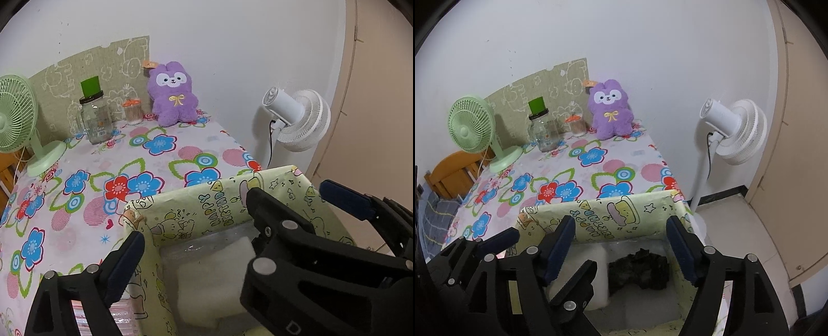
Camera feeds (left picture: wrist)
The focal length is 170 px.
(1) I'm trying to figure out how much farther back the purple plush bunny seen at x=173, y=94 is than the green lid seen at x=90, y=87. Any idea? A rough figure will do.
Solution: 12cm
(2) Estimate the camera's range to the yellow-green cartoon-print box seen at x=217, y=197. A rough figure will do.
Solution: 17cm
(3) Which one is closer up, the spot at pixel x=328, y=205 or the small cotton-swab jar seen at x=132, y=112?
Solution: the spot at pixel x=328, y=205
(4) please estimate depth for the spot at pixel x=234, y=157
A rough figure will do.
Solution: 36cm
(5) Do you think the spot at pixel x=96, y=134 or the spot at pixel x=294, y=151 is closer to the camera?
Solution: the spot at pixel x=96, y=134
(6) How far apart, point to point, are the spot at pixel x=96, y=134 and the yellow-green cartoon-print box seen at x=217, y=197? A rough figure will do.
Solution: 41cm
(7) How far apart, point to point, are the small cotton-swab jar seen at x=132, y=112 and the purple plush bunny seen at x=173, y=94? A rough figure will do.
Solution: 14cm
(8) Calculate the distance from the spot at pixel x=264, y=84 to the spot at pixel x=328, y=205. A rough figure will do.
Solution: 68cm
